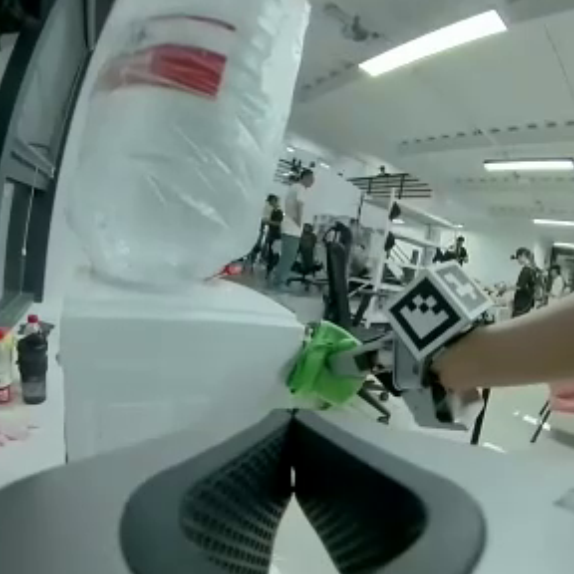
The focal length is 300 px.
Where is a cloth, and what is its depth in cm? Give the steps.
Location: (313, 381)
Opposite edges: (301, 351), (360, 388)
Size in pixels = √((360 − 301)² + (388 − 351)²) = 70 px
Real size ≈ 8.9 cm
Distance from the camera = focal length × real size ÷ size in pixels = 300 × 8.9 ÷ 70 = 38.1 cm
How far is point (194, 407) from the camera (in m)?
0.30
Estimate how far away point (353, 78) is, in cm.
277.1
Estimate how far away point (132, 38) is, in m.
0.28
